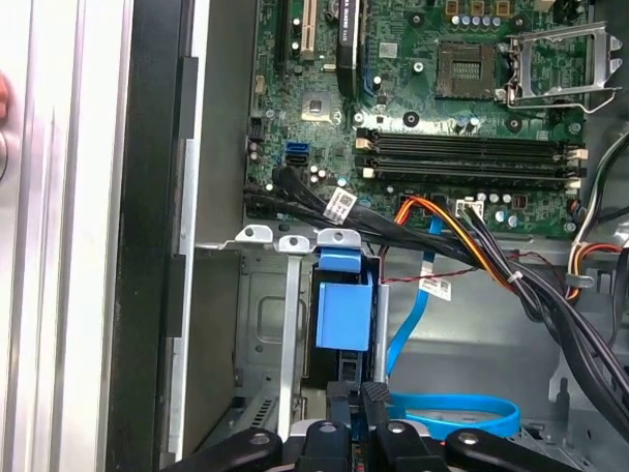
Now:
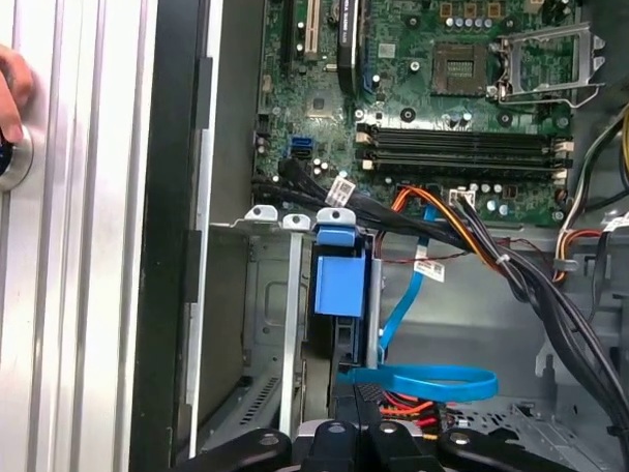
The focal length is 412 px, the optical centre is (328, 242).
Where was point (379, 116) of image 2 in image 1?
[380, 120]
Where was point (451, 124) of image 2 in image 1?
[457, 129]
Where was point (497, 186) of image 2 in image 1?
[506, 196]
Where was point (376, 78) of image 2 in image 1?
[377, 79]
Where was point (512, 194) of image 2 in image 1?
[522, 204]
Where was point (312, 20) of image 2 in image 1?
[309, 16]
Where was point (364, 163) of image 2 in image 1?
[365, 171]
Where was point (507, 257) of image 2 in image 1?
[520, 274]
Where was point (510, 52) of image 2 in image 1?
[520, 53]
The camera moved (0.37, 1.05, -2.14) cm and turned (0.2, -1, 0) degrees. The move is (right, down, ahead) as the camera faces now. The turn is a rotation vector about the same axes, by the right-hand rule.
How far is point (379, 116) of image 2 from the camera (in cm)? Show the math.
Same point in image 1: (380, 120)
Lens distortion: small
Corrected for the turn = (380, 120) rotated by (-0.2, 1, 0) degrees = (387, 121)
Disparity in x = 387 - 379 = 8 px, too small to triangulate
Depth by eye ≈ 32.4 cm
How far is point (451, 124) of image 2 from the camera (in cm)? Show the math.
Same point in image 1: (457, 129)
Lens distortion: small
Corrected for the turn = (457, 129) rotated by (-0.2, 1, 0) degrees = (465, 130)
Disparity in x = 465 - 451 = 14 px
Pixels from centre = 465 - 328 = 137 px
Depth = (focal length × move right - pixels from centre × move ahead) / disparity = (412 × 0.37 - 137 × (-2.14)) / 14 = (152.44 - (-293.18)) / 14 = 445.62 / 14 = 31.8 cm
